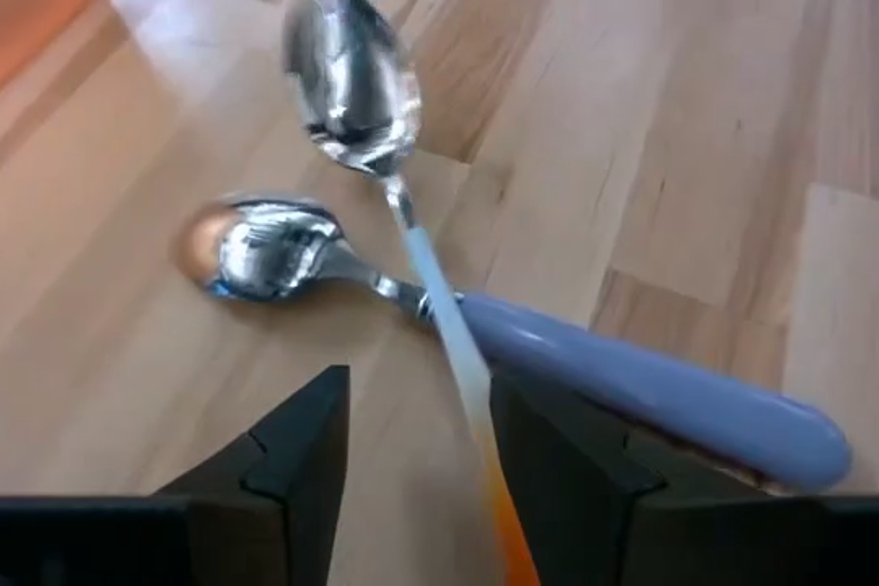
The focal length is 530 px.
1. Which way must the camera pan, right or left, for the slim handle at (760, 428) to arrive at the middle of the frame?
Right.
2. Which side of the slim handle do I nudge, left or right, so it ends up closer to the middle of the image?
Right.
